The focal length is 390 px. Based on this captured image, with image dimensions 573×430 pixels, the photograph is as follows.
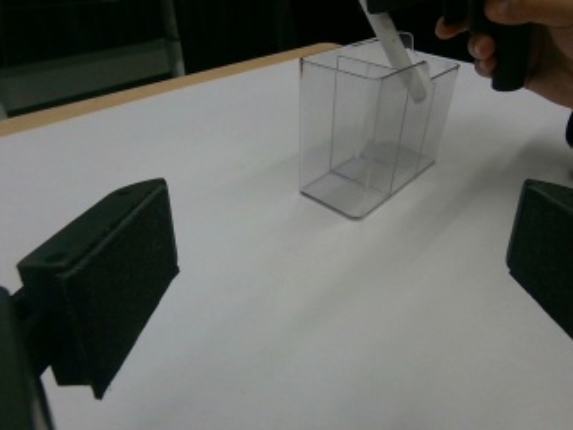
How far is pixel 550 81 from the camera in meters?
0.27

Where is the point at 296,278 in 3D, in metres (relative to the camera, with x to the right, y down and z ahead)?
(0.006, 0.039, 0.237)

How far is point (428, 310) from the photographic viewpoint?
212 mm

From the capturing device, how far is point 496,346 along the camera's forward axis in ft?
0.63

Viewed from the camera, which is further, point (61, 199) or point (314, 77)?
point (61, 199)

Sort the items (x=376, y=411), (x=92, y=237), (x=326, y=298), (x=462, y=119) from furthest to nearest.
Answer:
(x=462, y=119) → (x=326, y=298) → (x=376, y=411) → (x=92, y=237)

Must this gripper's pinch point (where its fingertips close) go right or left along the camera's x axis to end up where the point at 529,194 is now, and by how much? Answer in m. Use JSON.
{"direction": "right", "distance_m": 0.036}

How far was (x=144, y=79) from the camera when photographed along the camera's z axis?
2.02m

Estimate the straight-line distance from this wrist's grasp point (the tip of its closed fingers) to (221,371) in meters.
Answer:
0.12

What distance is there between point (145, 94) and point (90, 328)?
532mm

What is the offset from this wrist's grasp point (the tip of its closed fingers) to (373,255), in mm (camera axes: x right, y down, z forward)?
(39, 24, 141)

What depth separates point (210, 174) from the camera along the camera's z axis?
341 millimetres

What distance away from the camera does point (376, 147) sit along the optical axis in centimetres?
25.2

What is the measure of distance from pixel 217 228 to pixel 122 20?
194.3 centimetres

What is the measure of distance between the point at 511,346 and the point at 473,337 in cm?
1.9

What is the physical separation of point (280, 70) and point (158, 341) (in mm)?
483

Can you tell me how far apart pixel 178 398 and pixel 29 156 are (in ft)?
0.98

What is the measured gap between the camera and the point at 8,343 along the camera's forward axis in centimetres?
5.2

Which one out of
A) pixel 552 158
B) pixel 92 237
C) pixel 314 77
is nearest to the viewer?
pixel 92 237

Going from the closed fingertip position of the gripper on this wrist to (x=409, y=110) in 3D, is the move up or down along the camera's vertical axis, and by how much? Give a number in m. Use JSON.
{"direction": "up", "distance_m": 0.075}

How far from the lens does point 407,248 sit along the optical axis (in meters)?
0.26

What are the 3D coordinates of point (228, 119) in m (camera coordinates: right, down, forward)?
(-0.064, -0.107, 0.440)

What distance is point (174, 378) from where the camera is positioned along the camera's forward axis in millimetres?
186

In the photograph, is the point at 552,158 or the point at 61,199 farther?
the point at 552,158

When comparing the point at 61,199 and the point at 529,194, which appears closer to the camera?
the point at 529,194

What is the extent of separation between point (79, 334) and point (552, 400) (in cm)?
19.5

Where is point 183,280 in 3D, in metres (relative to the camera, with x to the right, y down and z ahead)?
(-0.062, 0.039, 0.240)
